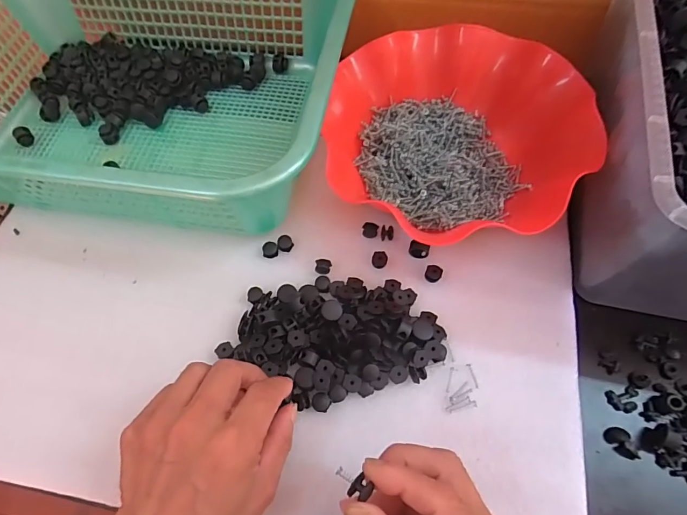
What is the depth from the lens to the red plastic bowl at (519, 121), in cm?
35.8
